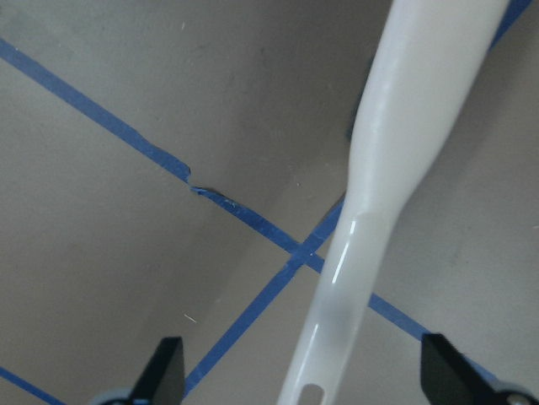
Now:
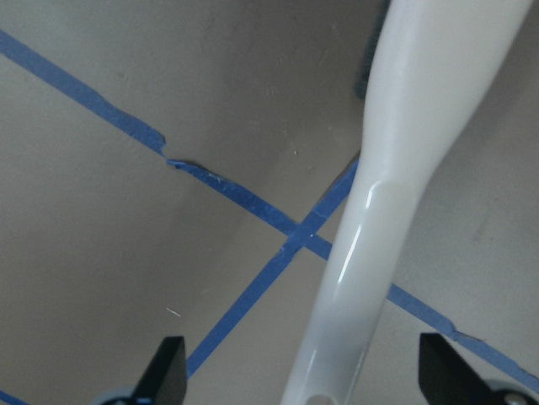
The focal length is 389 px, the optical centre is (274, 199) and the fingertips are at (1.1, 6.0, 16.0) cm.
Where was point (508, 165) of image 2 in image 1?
[478, 200]
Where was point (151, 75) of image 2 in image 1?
[181, 119]
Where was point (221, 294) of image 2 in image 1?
[232, 303]
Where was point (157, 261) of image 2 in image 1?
[178, 273]
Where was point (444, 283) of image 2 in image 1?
[427, 300]
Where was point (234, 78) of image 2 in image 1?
[249, 123]
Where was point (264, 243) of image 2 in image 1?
[271, 260]
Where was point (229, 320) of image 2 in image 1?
[238, 327]
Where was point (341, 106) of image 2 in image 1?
[336, 148]
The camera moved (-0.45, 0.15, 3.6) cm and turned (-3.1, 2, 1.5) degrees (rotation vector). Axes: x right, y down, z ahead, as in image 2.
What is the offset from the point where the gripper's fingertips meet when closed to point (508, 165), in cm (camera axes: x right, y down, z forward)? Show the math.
Match in image 1: (478, 200)
Lens distortion: small
Corrected for the turn = (478, 200) rotated by (3.1, -2, -1.5) degrees = (461, 174)
Shift in x = 461 - 508 = -47 px
Pixels from centre = 461 - 274 = 187 px
Depth = (focal length * move right - pixels from centre * move ahead) / shift = (389 * (-0.45) - 187 * 3.6) / (-47) = (-175.05 - 673.2) / (-47) = -848.25 / (-47) = 18.0 cm
Right of the camera = (x - centre x) * depth / focal length = (508 - 274) * 18.0 / 389 = 10.8 cm
Down from the camera = (y - centre y) * depth / focal length = (165 - 199) * 18.0 / 389 = -1.6 cm
Offset = (right, down, depth) - fingertips = (10.8, -1.6, 18.0) - (1.1, 6.0, 16.0) = (9.7, -7.6, 2.0) cm
Is that point where the fingertips would close? no
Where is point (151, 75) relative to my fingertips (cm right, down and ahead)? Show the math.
Match in image 1: (181, 119)
Lens distortion: small
Corrected for the turn = (181, 119) rotated by (3.1, -2, -1.5) degrees = (163, 99)
Shift in y = 99 - 75 = 24 px
Pixels from centre = 99 - 199 = -100 px
Depth = (focal length * move down - pixels from centre * move ahead) / shift = (389 * 0.15 - (-100) * 3.6) / 24 = (58.35 - (-360)) / 24 = 418.35 / 24 = 17.4 cm
Right of the camera = (x - centre x) * depth / focal length = (151 - 274) * 17.4 / 389 = -5.5 cm
Down from the camera = (y - centre y) * depth / focal length = (75 - 199) * 17.4 / 389 = -5.5 cm
Offset = (right, down, depth) - fingertips = (-5.5, -5.5, 17.4) - (1.1, 6.0, 16.0) = (-6.6, -11.5, 1.4) cm
Is that point where the fingertips would close? no
